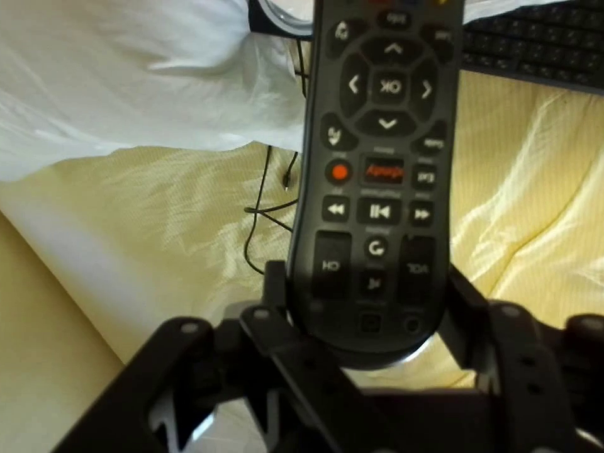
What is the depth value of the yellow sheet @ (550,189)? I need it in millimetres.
631 millimetres
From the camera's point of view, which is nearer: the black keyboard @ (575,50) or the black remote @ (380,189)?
the black remote
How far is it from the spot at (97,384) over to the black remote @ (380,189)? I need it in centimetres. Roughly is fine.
135 centimetres
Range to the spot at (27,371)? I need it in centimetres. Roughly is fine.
112 centimetres
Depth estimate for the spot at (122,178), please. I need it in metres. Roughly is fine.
0.86 metres
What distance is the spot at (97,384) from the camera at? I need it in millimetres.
1260 millimetres
